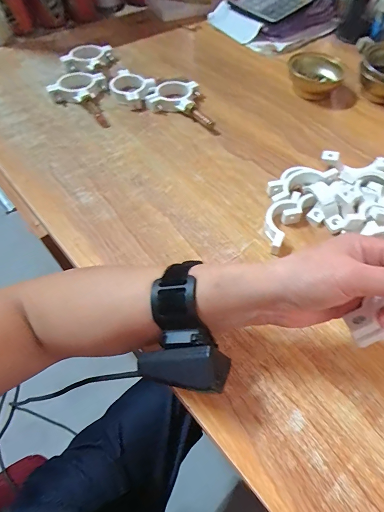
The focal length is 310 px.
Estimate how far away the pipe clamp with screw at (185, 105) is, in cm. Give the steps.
Edges: (144, 102), (214, 123)
Physical size: about 11.2 cm
Size in the image = sqrt((214 - 144)^2 + (123 - 102)^2) = 73 px
Depth = focal length * physical size / size in the image = 310 * 11.2 / 73 = 47.6 cm
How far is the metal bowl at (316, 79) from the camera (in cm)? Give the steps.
Edges: (289, 76), (344, 76)
Physical size: about 9.5 cm
Size in the image = 344 - 289 = 55 px
Depth = focal length * physical size / size in the image = 310 * 9.5 / 55 = 53.5 cm
